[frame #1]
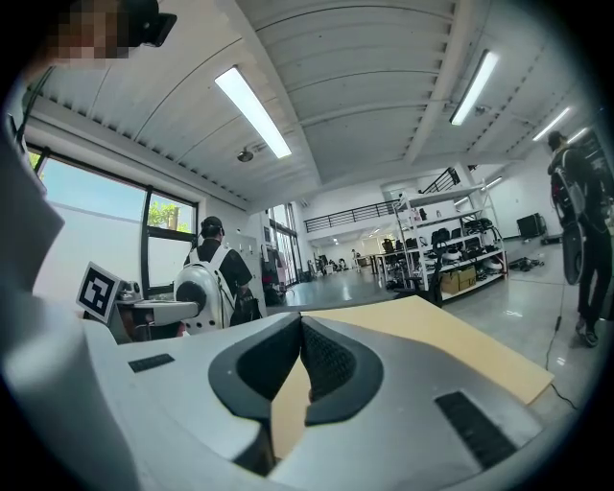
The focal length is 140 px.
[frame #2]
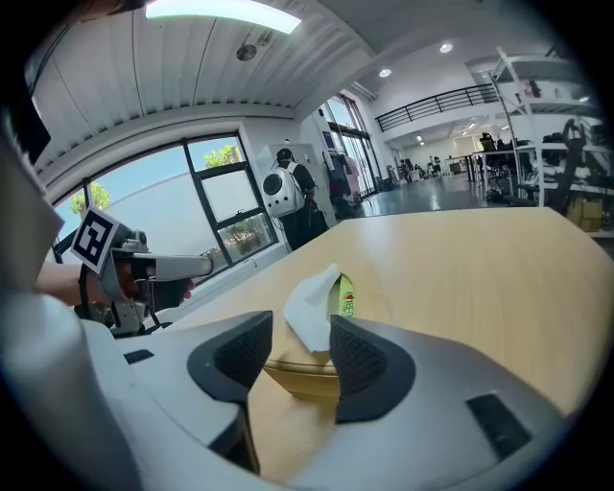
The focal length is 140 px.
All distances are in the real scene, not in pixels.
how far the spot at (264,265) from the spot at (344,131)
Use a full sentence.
A straight line from the spot at (264,265) to the spot at (344,131) would be 4.42 m long.

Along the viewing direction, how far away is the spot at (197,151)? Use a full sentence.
The spot at (197,151) has a depth from the camera of 1.67 m.

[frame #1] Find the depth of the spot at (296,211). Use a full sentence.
From where the picture was taken, the spot at (296,211) is about 4.97 m away.

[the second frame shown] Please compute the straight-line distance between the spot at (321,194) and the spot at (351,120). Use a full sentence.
As the crow flies, the spot at (321,194) to the spot at (351,120) is 4.03 m.

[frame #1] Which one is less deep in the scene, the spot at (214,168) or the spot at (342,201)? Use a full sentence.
Comparing how far the spot at (214,168) and the spot at (342,201) are from the camera, the nearer is the spot at (214,168).

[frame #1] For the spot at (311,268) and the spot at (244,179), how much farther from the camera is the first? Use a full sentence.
The distance from the camera to the spot at (311,268) exceeds that to the spot at (244,179) by 2.54 m.

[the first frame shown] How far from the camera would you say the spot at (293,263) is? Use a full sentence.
The spot at (293,263) sits 4.76 m from the camera.

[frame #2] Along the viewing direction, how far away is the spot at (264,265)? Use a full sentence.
The distance between the lens and the spot at (264,265) is 2.16 m.

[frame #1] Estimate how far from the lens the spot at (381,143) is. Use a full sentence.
The spot at (381,143) appears at a camera distance of 1.96 m.

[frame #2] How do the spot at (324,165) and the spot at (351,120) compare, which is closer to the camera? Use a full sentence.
Between the spot at (351,120) and the spot at (324,165), the nearer to the camera turns out to be the spot at (324,165).

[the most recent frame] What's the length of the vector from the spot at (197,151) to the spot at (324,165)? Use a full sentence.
The estimated distance from the spot at (324,165) to the spot at (197,151) is 2.33 m.

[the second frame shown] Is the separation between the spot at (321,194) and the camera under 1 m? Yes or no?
no

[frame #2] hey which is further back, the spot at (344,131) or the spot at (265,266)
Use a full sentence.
Between the spot at (344,131) and the spot at (265,266), the object deeper in the scene is the spot at (344,131).

